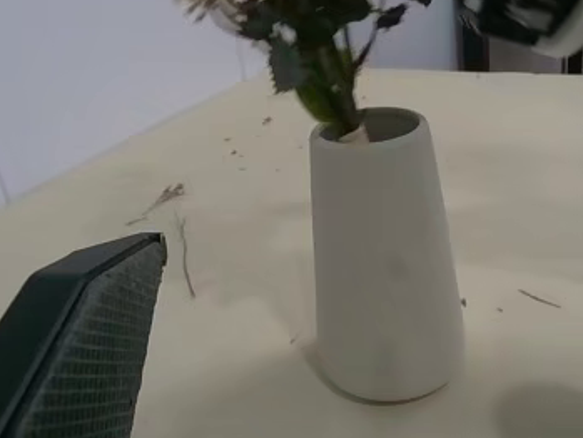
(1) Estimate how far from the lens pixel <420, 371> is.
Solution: Its depth is about 0.321 metres.
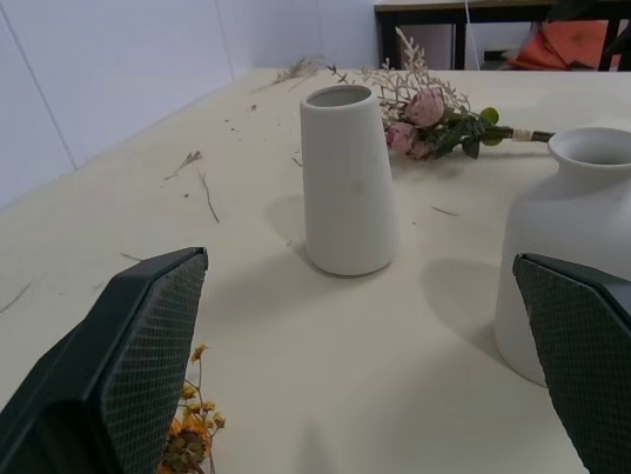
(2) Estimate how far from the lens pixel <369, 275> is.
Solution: Its depth is about 0.377 metres.
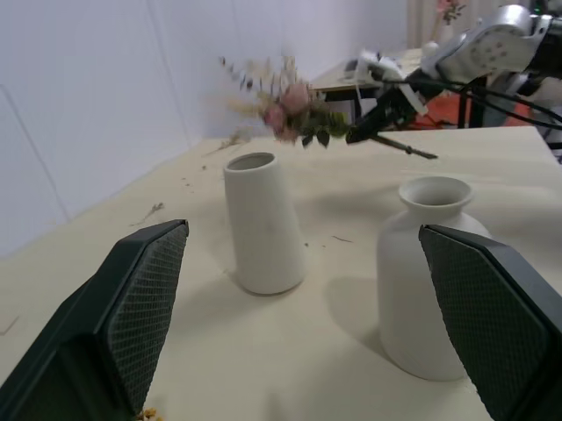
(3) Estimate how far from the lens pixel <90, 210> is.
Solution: Its depth is about 0.678 metres.
